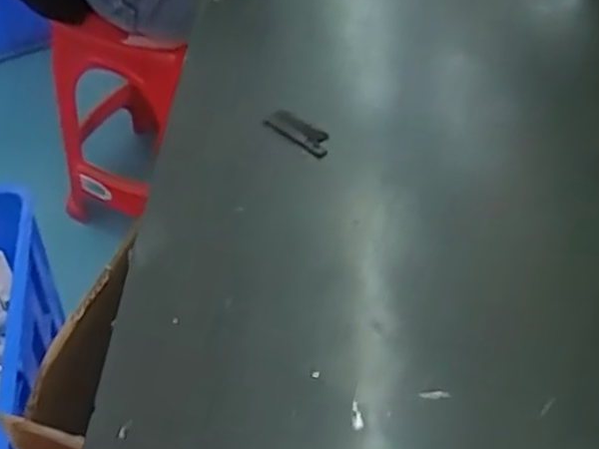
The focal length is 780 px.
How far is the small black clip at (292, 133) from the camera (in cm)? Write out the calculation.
Edges: (268, 115), (328, 152)
Real size ~ 3.7 cm
Size in pixels = sqrt((328 - 268)**2 + (152 - 115)**2) = 70 px
Depth = focal length * real size / size in pixels = 780 * 3.7 / 70 = 41.2 cm
